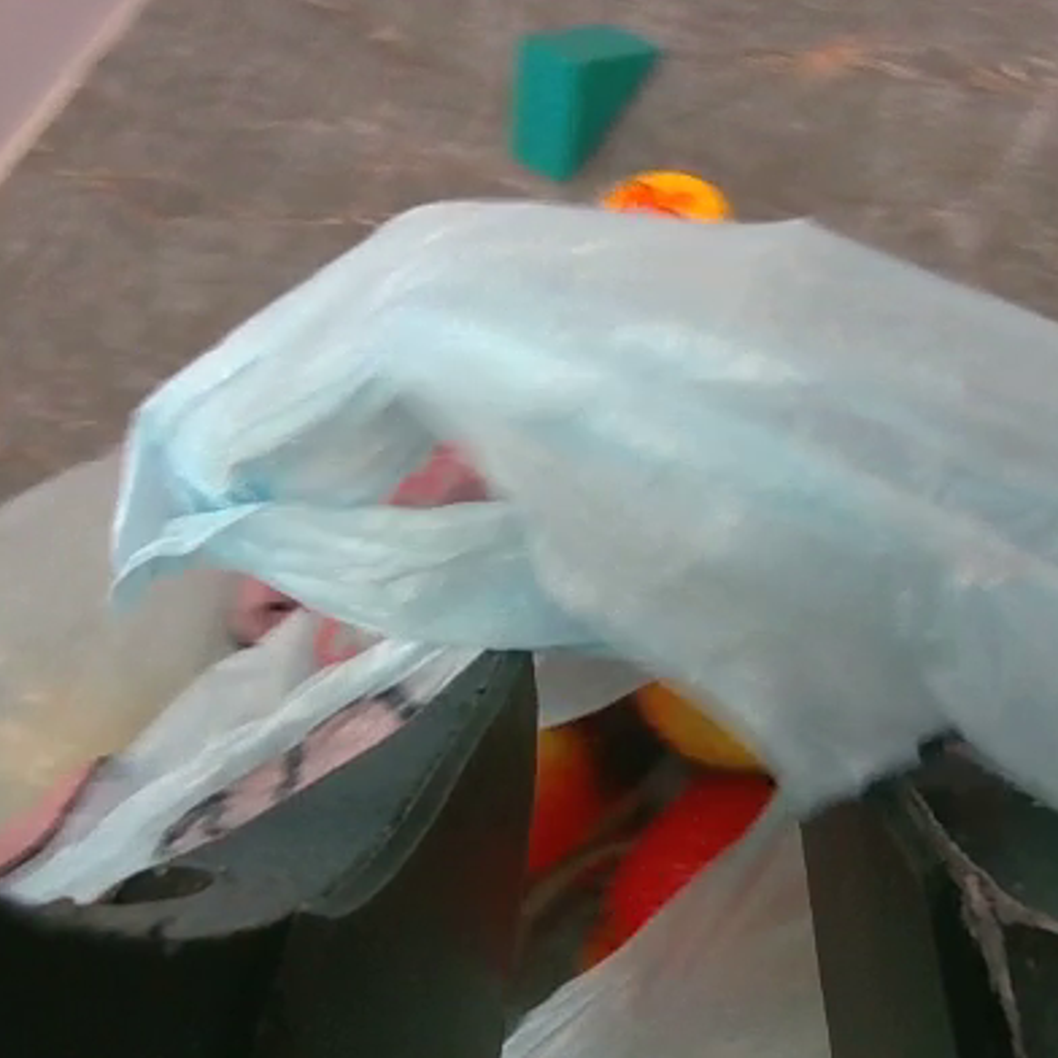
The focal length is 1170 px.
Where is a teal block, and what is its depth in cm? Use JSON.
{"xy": [581, 68], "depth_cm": 31.7}
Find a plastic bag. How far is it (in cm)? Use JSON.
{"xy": [875, 506], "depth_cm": 10.7}
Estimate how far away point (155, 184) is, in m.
0.405
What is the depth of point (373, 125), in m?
0.371
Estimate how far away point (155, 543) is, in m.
0.131
